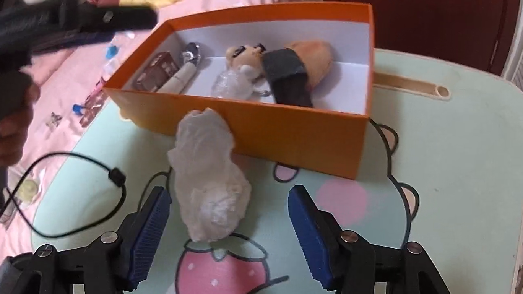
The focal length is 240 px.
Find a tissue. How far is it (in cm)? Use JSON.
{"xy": [212, 189], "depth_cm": 14.9}
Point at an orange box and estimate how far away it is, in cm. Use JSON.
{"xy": [323, 139], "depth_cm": 13.2}
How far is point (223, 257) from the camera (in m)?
0.149
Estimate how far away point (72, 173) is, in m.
0.258
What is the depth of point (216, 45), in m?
0.264
